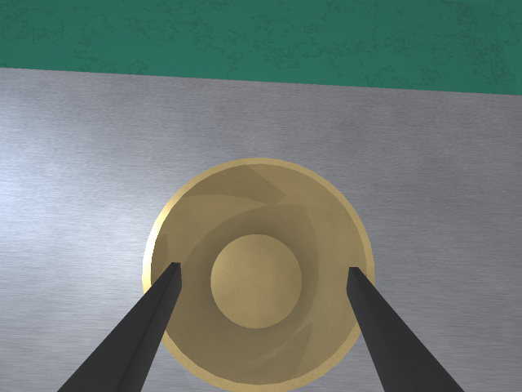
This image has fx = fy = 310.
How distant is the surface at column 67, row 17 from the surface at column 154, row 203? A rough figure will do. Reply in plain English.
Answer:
Approximately 1645 millimeters.
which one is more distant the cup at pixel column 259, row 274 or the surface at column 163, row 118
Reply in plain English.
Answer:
That's the surface at column 163, row 118.
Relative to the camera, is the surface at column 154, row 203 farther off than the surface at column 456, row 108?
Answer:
No
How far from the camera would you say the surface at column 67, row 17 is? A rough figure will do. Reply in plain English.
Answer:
1404 millimeters, roughly.
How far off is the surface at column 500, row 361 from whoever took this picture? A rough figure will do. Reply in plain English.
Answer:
185 millimeters.
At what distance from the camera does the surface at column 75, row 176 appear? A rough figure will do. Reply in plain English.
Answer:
216 millimeters or so.
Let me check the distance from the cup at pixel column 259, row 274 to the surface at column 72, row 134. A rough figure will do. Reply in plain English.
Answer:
Close to 168 millimeters.
